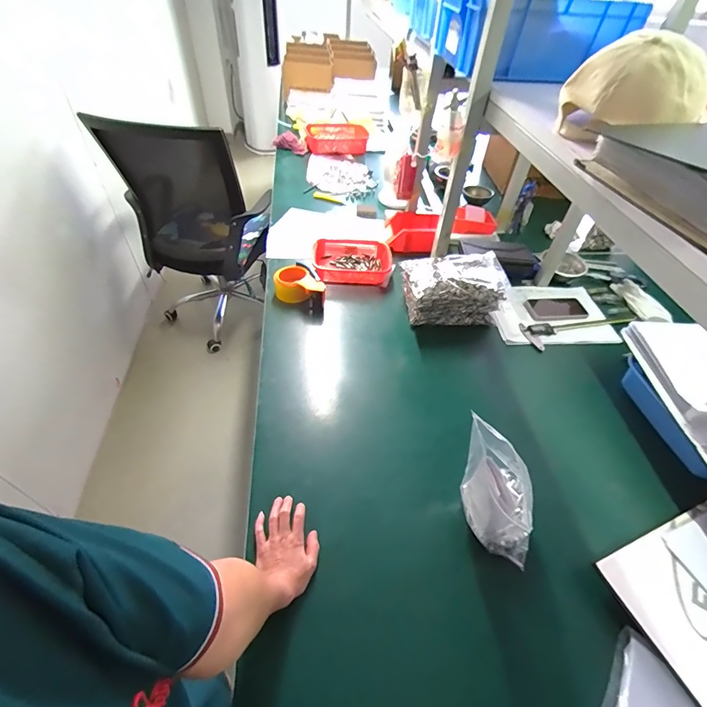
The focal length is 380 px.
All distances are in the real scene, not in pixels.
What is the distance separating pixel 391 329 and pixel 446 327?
139 millimetres

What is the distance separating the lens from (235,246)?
1634 millimetres

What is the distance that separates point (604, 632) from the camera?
1.840 ft

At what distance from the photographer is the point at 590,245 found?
4.209 ft

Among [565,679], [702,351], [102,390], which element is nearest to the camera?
[565,679]

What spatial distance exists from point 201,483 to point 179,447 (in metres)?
0.23

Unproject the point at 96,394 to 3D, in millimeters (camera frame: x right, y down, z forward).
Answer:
(-1312, 209, 1965)

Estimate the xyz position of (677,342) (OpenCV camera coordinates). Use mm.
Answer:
(697, -23, 827)

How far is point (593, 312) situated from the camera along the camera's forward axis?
1.04 m

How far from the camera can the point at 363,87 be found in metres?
2.23

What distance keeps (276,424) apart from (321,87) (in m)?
2.24

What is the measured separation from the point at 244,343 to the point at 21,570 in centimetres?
186.7

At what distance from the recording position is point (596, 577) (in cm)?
59.7

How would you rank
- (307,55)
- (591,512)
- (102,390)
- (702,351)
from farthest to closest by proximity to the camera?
(307,55), (102,390), (702,351), (591,512)

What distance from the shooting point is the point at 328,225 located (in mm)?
1379

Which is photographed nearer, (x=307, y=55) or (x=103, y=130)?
(x=103, y=130)

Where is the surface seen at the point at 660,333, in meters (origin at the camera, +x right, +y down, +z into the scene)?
(0.668, -0.044, 0.838)

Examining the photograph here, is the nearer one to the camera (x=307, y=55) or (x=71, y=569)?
(x=71, y=569)

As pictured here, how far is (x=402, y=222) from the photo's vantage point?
4.088 ft

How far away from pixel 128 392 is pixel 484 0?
2.04m

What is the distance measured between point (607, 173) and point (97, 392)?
2.24m

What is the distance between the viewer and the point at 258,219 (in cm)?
177.5

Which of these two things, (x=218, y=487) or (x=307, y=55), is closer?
(x=218, y=487)
